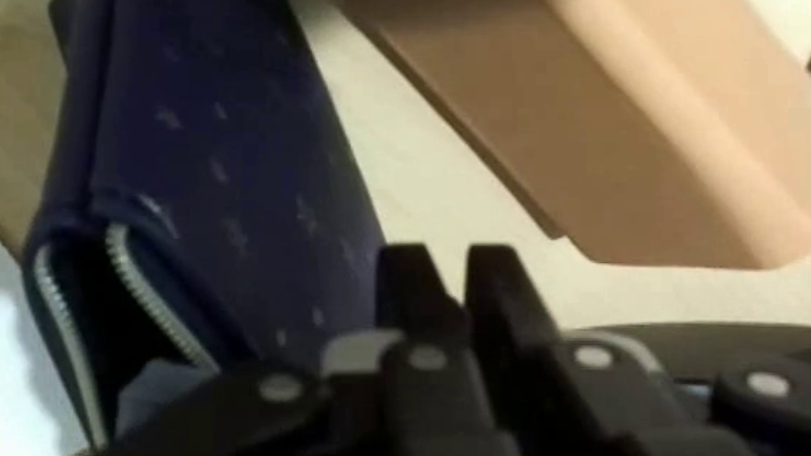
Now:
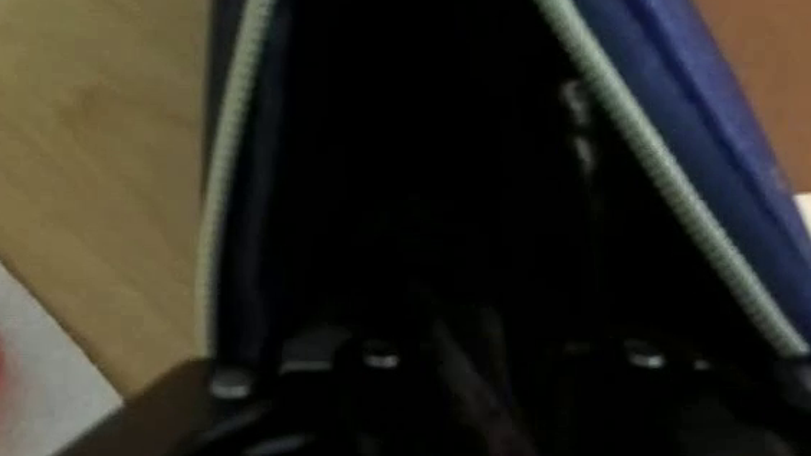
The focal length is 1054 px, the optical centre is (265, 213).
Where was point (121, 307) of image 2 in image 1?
[29, 203]
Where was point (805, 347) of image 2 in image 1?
moved
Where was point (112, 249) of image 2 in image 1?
[24, 158]
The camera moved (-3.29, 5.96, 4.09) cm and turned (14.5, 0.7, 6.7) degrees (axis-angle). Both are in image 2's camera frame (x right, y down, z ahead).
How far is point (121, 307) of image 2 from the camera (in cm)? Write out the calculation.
Same point in image 1: (29, 203)
Lens distortion: small
Corrected for the turn = (29, 203) rotated by (-14.5, -0.7, -6.7) degrees = (24, 505)
Shift in y = 505 - 307 = 198 px
Pixels from centre = 505 - 213 = 292 px
Depth = (focal length · move down - pixels from centre · move ahead) / shift = (1054 · 5.96 - 292 · 4.09) / 198 = (6281.84 - 1194.28) / 198 = 5087.56 / 198 = 25.7 cm
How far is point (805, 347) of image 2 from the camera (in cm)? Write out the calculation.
Same point in image 1: it moved, so can't triangulate
Depth by eye ≈ 12.5 cm
